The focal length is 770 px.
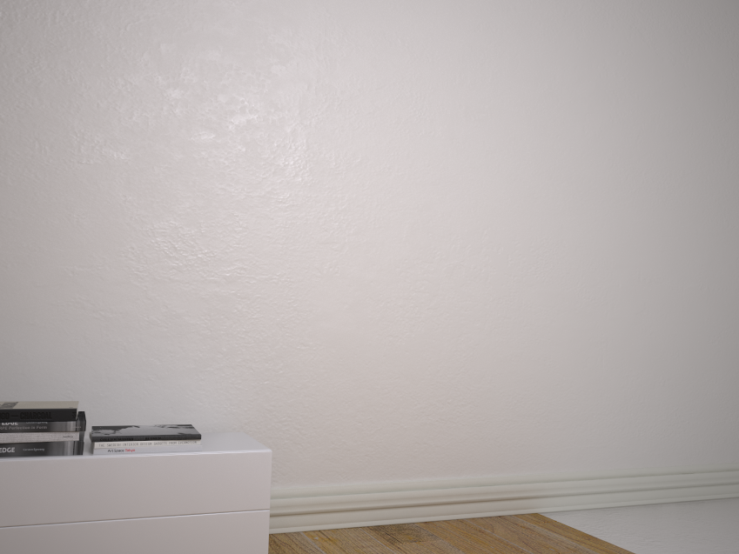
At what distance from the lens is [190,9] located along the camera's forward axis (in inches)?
124

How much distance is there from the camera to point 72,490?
242cm

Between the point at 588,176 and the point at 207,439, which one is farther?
the point at 588,176

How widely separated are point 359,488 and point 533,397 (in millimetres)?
950

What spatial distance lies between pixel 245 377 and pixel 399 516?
92 cm

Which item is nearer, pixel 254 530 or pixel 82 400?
pixel 254 530

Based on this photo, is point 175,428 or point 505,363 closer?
point 175,428

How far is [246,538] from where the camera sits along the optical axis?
2.61 meters

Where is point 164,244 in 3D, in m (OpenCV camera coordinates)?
(-0.81, -0.13, 3.07)

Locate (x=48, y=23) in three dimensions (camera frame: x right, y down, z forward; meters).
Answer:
(-1.21, -0.96, 2.95)

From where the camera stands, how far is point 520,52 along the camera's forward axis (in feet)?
12.2

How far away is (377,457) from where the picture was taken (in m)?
3.35

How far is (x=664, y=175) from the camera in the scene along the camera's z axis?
401 cm

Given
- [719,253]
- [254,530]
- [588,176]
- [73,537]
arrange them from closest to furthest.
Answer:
1. [73,537]
2. [254,530]
3. [588,176]
4. [719,253]

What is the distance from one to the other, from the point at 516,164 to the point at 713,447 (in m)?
1.86

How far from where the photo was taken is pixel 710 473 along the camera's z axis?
3.99 metres

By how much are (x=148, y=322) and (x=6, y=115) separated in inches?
36.2

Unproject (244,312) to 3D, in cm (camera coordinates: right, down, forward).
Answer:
(-51, 15, 317)

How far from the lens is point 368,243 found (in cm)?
338

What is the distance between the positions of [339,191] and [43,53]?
126 cm

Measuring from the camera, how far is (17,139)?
114 inches

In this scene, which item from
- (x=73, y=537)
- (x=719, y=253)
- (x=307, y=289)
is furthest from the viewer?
(x=719, y=253)

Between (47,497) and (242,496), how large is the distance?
60 cm
